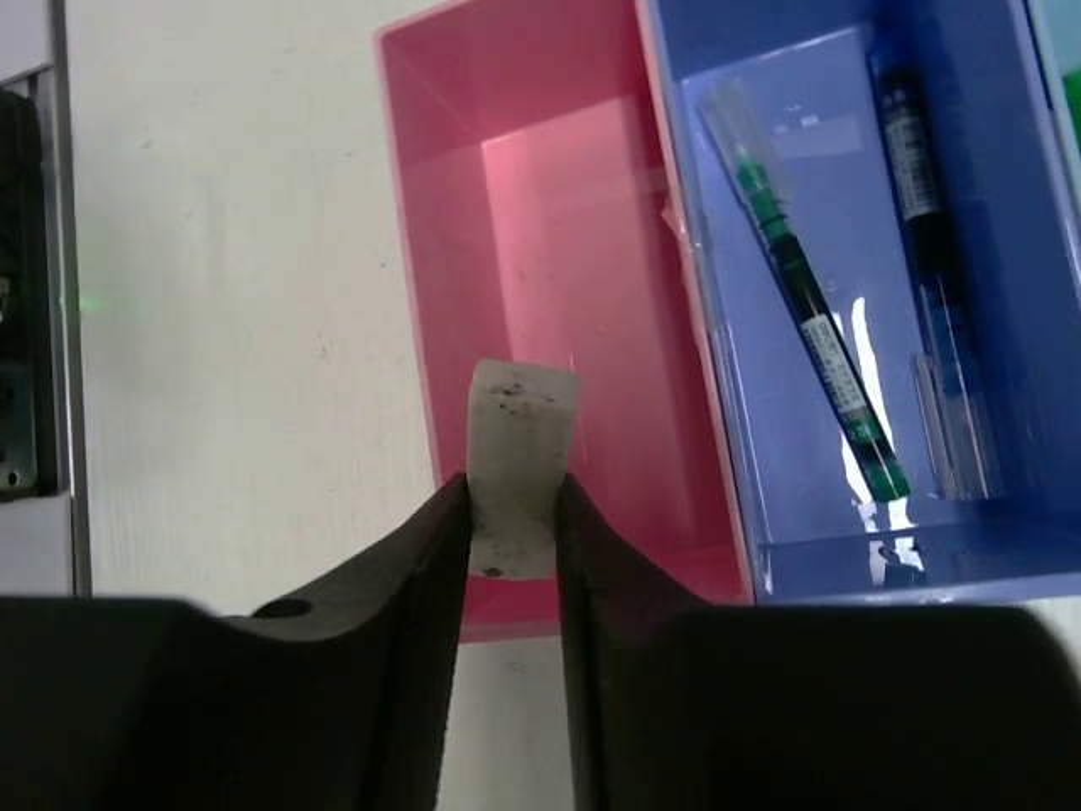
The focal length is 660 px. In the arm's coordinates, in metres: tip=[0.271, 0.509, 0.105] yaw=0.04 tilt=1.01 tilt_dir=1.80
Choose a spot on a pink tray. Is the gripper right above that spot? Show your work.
Pink tray: at (543, 252)
Where the gripper would land: (512, 489)
Error right in the picture ≈ -0.017 m (measured in the arm's xy plane; from this camera angle, the point appears right of the landing spot)
Error up in the picture ≈ 0.083 m
Picture right, in the arm's axes = (cos(yaw), sin(yaw)) = (cos(0.04), sin(0.04)) = (0.999, 0.040)
Picture up, in the arm's axes = (-sin(yaw), cos(yaw)) = (-0.040, 0.999)
Move = error right × picture right + error up × picture up = -0.017 × (0.999, 0.040) + 0.083 × (-0.040, 0.999) = (-0.020, 0.082) m
Goal = tip + move = (0.271, 0.509) + (-0.020, 0.082) = (0.251, 0.591) m
Length of the move = √((-0.020)² + 0.082²) = 0.084 m
Lined up (within 0.02 m)? 0.084 ≥ 0.02, so no
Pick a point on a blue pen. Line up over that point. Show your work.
Blue pen: at (966, 460)
Where the gripper would land: (512, 489)
Error right in the picture ≈ 0.113 m
Error up in the picture ≈ 0.007 m
Picture right, in the arm's axes = (cos(yaw), sin(yaw)) = (cos(0.04), sin(0.04)) = (0.999, 0.040)
Picture up, in the arm's axes = (-sin(yaw), cos(yaw)) = (-0.040, 0.999)
Move = error right × picture right + error up × picture up = 0.113 × (0.999, 0.040) + 0.007 × (-0.040, 0.999) = (0.113, 0.012) m
Goal = tip + move = (0.271, 0.509) + (0.113, 0.012) = (0.384, 0.521) m
Length of the move = √(0.113² + 0.012²) = 0.114 m
Lined up to begin with (within 0.02 m)? 0.114 ≥ 0.02, so no
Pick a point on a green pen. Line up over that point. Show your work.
Green pen: at (740, 142)
Where the gripper would land: (512, 489)
Error right in the picture ≈ 0.053 m
Error up in the picture ≈ 0.112 m
Picture right, in the arm's axes = (cos(yaw), sin(yaw)) = (cos(0.04), sin(0.04)) = (0.999, 0.040)
Picture up, in the arm's axes = (-sin(yaw), cos(yaw)) = (-0.040, 0.999)
Move = error right × picture right + error up × picture up = 0.053 × (0.999, 0.040) + 0.112 × (-0.040, 0.999) = (0.048, 0.114) m
Goal = tip + move = (0.271, 0.509) + (0.048, 0.114) = (0.319, 0.623) m
Length of the move = √(0.048² + 0.114²) = 0.124 m
Lined up to begin with (within 0.02 m)? 0.124 ≥ 0.02, so no
